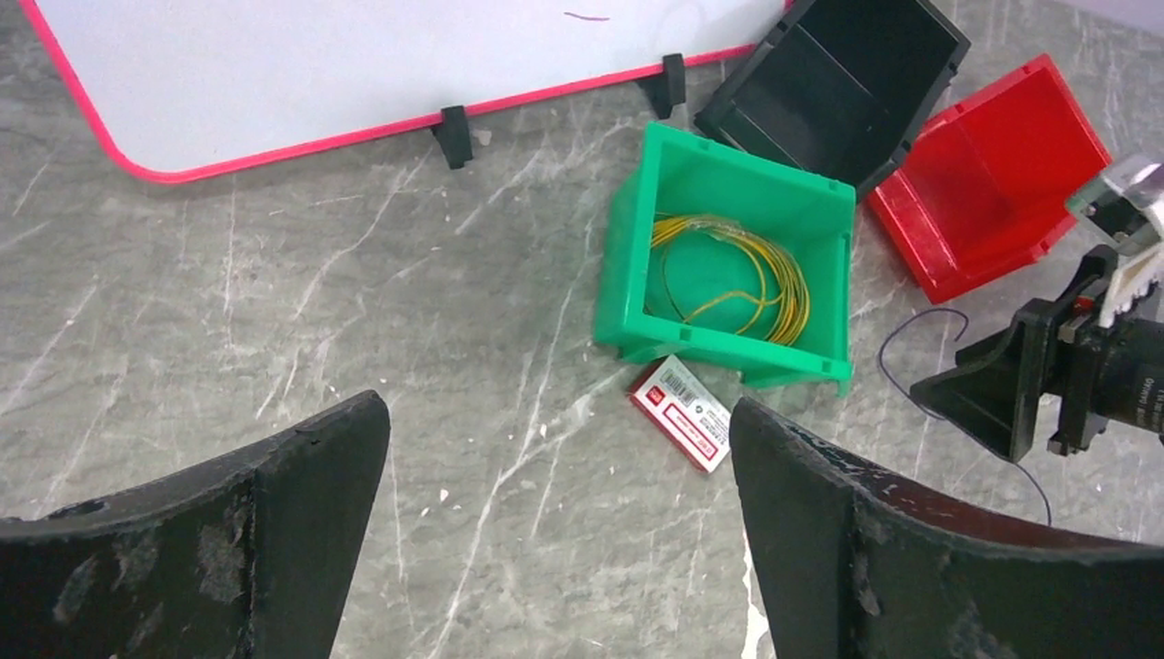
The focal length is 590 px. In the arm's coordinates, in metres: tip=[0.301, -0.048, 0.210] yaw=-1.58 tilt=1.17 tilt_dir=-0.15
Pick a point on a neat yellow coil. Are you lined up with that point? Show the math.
Neat yellow coil: at (762, 250)
Going straight down, the gripper lands at: (458, 448)
Gap right in the image: about 0.195 m
Gap up in the image: about 0.138 m
Image right, in the arm's axes = (cos(yaw), sin(yaw)) = (cos(-1.58), sin(-1.58)) = (-0.009, -1.000)
Image up, in the arm's axes = (-sin(yaw), cos(yaw)) = (1.000, -0.009)
Move = gap right * image right + gap up * image up = 0.195 * (-0.009, -1.000) + 0.138 * (1.000, -0.009) = (0.136, -0.196) m
New position = tip + move = (0.301, -0.048) + (0.136, -0.196) = (0.437, -0.244) m
Length of the move = sqrt(0.136^2 + (-0.196)^2) = 0.239 m
Lined up (within 0.02 m)? 0.239 >= 0.02, so no
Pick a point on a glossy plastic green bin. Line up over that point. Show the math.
Glossy plastic green bin: at (696, 177)
Going straight down, the gripper lands at: (458, 448)
Gap right in the image: about 0.125 m
Gap up in the image: about 0.161 m
Image right, in the arm's axes = (cos(yaw), sin(yaw)) = (cos(-1.58), sin(-1.58)) = (-0.009, -1.000)
Image up, in the arm's axes = (-sin(yaw), cos(yaw)) = (1.000, -0.009)
Move = gap right * image right + gap up * image up = 0.125 * (-0.009, -1.000) + 0.161 * (1.000, -0.009) = (0.160, -0.126) m
New position = tip + move = (0.301, -0.048) + (0.160, -0.126) = (0.461, -0.174) m
Length of the move = sqrt(0.160^2 + (-0.126)^2) = 0.204 m
Lined up before moving (within 0.02 m)? 0.204 >= 0.02, so no
